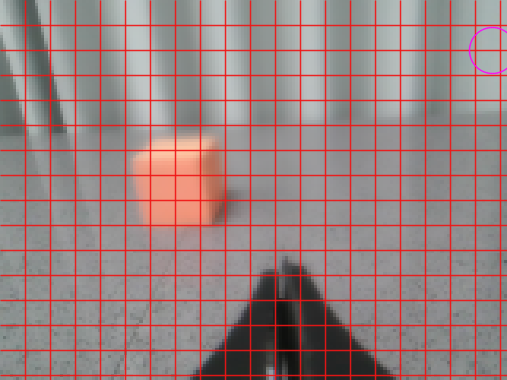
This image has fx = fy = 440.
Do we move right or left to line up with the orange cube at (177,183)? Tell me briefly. Looks like left.
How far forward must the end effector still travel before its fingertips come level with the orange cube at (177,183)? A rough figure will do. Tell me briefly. Still 25 centimeters.
